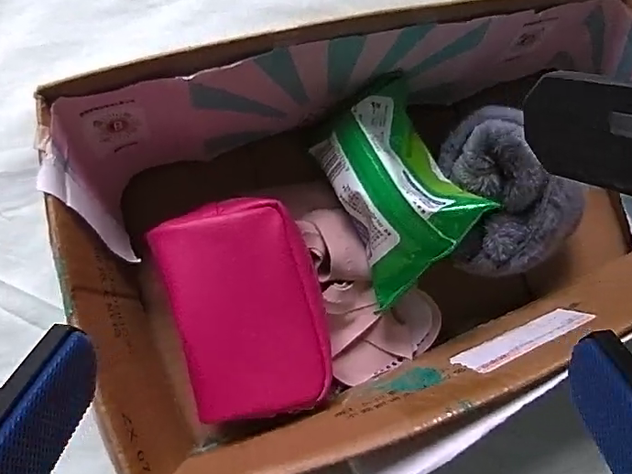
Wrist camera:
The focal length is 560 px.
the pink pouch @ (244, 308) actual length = 99 mm
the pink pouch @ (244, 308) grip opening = 68 mm
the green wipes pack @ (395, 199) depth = 249 mm
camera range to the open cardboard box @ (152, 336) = 258 mm
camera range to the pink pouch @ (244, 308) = 237 mm
